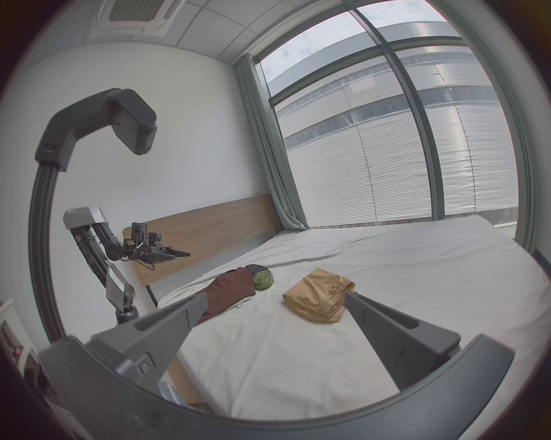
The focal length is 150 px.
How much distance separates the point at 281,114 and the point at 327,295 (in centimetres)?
186.7

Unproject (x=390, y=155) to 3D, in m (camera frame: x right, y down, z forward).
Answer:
(1.002, -0.567, 1.023)

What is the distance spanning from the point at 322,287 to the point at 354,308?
0.500 meters

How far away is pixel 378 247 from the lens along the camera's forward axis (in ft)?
2.522

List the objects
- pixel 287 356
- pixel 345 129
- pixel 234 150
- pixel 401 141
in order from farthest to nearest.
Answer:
pixel 234 150
pixel 345 129
pixel 401 141
pixel 287 356

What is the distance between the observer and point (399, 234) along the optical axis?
829mm

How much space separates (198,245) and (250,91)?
1.857 meters

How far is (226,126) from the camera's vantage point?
1.415 m

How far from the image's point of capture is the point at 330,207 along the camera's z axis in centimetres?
145.8

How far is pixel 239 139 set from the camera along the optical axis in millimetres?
1533

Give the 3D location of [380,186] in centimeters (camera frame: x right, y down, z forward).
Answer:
(94.0, -30.7, 113.8)

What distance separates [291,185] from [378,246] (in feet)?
3.424

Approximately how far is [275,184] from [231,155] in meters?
0.566

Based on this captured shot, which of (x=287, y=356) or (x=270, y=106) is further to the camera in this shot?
(x=270, y=106)

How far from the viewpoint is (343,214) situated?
55.16 inches

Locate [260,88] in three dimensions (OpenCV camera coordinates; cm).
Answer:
(-18.1, -161.4, 143.5)

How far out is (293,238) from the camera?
1.393 meters

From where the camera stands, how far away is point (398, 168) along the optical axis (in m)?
1.009

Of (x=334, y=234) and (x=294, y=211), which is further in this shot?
(x=294, y=211)

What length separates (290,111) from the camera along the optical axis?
146.5 cm

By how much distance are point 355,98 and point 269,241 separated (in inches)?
64.80

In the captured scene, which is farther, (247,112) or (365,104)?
(247,112)

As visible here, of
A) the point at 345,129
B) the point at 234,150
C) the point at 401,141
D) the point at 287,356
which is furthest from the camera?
the point at 234,150
